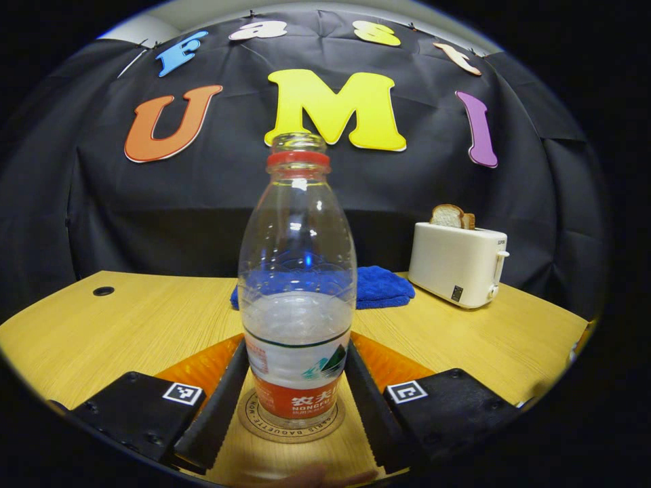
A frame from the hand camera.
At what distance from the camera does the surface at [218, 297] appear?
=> It's about 33.4 centimeters away.
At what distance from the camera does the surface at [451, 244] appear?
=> It's about 35.0 centimeters away.
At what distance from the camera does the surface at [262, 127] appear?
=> It's about 39.7 centimeters away.
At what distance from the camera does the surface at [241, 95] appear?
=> It's about 38.0 centimeters away.
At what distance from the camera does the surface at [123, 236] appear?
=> It's about 35.9 centimeters away.
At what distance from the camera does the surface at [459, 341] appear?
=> It's about 22.1 centimeters away.
